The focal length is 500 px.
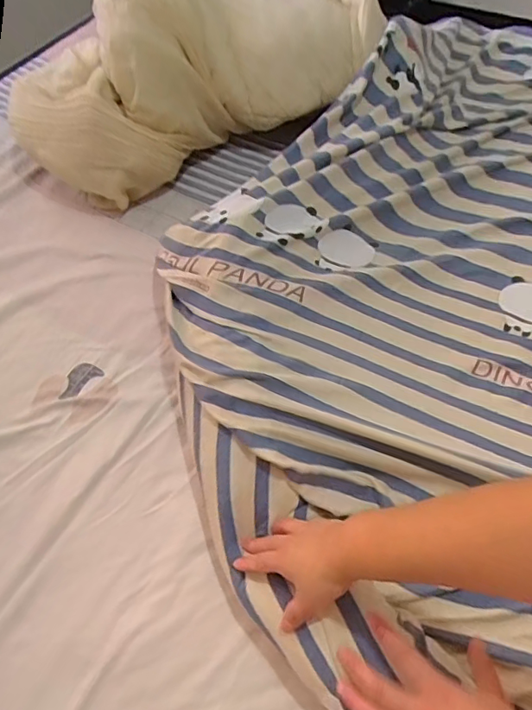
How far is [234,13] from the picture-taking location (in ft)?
3.14

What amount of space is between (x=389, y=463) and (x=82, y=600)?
0.40 meters

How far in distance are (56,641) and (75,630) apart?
22mm

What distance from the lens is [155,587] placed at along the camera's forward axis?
2.001 feet

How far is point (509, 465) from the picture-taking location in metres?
0.60

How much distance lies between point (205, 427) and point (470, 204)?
2.047 ft

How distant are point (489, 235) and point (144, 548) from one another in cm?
71.3

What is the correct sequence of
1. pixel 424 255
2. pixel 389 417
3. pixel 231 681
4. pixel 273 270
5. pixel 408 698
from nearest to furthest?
pixel 408 698, pixel 231 681, pixel 389 417, pixel 273 270, pixel 424 255

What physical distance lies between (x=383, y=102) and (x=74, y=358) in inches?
28.08

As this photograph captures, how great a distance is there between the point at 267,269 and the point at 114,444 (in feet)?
1.06

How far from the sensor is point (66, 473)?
0.69 m

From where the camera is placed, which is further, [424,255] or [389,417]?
[424,255]

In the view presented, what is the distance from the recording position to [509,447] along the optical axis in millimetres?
634

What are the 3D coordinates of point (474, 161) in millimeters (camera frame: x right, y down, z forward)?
(387, -359, 912)

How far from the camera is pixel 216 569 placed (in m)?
0.61

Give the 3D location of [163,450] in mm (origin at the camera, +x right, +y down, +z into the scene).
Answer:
(-140, 131, 699)

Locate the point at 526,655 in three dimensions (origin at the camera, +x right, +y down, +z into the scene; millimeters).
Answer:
(269, 310, 520)

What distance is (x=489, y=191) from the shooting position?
89.7cm

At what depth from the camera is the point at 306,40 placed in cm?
96.4

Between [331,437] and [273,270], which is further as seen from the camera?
[273,270]

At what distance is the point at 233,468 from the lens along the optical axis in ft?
1.92

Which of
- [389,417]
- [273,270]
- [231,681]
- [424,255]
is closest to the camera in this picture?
[231,681]

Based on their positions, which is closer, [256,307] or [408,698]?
[408,698]
